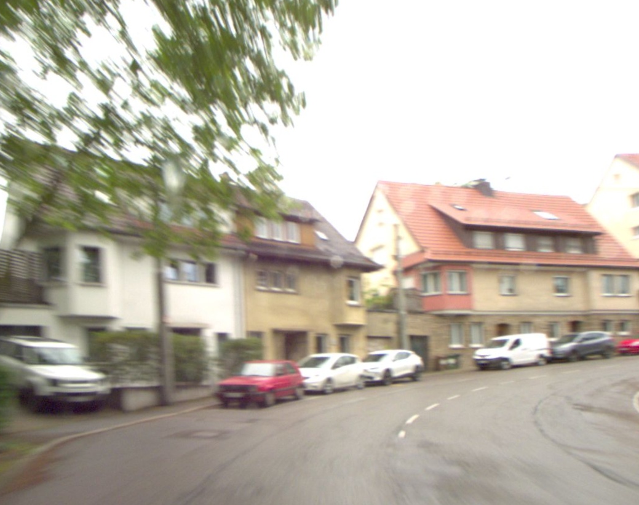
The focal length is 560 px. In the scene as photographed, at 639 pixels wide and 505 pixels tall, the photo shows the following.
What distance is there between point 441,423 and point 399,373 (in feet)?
41.6

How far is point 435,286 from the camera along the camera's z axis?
118ft

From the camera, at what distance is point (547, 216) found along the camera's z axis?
43.7 metres

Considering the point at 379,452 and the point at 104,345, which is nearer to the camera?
the point at 379,452

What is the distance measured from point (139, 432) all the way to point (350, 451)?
522 cm

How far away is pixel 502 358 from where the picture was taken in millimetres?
32279

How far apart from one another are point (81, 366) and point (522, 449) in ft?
38.1

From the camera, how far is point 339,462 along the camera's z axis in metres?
8.37

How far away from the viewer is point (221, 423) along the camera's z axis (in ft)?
44.4

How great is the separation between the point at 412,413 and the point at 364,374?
8766 mm

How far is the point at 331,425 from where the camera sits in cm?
1253

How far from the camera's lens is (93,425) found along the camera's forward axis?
12.4 metres

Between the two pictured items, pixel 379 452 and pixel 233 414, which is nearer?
pixel 379 452

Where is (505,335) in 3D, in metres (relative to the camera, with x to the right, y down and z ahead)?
(11.27, 5.42, 38.15)

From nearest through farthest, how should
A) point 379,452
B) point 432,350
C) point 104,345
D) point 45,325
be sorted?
point 379,452 → point 104,345 → point 45,325 → point 432,350

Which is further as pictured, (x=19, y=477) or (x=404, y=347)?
(x=404, y=347)

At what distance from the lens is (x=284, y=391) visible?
17.2 m

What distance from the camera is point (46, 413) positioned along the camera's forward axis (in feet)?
45.5

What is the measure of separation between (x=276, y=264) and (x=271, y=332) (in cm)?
326

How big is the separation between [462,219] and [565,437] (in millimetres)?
27794

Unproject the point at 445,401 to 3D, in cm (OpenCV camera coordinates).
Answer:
(373, 457, 1776)

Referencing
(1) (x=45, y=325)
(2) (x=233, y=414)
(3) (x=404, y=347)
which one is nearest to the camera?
(2) (x=233, y=414)

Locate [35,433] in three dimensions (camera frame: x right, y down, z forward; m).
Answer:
(-6.39, 3.97, 11.23)
